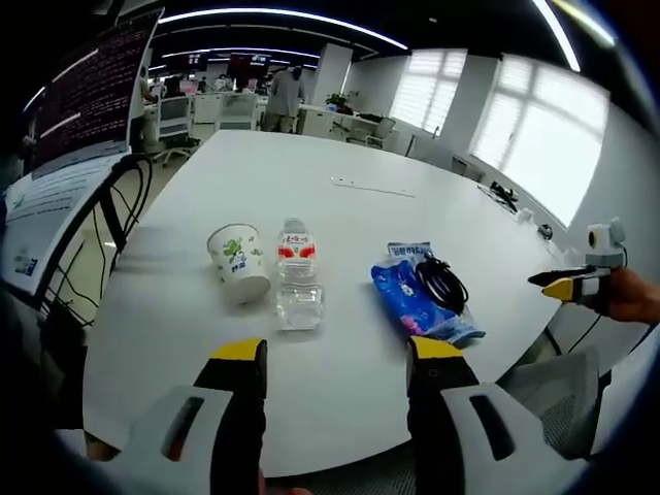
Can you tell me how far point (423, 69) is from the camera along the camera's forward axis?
3.08 m

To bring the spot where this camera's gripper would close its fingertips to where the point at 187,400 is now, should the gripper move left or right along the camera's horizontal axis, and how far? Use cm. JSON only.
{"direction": "left", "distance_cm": 4.9}

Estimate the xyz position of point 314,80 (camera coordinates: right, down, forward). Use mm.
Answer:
(-609, -4373, 4562)

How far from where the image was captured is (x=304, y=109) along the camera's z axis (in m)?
2.72

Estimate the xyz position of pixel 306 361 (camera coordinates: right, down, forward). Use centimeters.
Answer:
(-3.3, 12.5, 21.0)

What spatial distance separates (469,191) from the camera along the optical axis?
3.582ft

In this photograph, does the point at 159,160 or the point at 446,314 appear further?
the point at 159,160

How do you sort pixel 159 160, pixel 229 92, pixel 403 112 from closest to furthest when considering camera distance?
pixel 229 92 → pixel 159 160 → pixel 403 112

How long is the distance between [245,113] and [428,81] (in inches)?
134.39

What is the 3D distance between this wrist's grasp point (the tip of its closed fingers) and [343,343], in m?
0.13

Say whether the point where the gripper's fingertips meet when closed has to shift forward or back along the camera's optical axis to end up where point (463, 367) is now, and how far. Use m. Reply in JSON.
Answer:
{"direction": "back", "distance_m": 0.053}

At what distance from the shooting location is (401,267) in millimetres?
316

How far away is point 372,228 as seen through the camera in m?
0.45

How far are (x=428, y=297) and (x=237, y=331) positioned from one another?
0.26 metres

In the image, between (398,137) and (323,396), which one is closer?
(323,396)

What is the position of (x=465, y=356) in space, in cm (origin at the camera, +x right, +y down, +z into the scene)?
(19.1, 16.4, 25.0)

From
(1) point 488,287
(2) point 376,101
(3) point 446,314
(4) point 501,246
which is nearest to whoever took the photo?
(3) point 446,314

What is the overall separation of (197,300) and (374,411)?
0.24 m

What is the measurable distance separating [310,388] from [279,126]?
10.060 ft

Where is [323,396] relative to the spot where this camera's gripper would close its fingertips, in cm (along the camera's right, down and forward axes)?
(-1.1, 10.3, 5.9)

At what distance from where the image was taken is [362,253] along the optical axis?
1.245ft

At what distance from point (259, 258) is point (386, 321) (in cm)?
18.3

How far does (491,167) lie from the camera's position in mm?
2198

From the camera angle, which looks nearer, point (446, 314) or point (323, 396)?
point (323, 396)

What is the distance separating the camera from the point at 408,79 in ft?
11.54

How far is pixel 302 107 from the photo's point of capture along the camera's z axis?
2699 mm

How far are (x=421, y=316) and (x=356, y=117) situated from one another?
145.31 inches
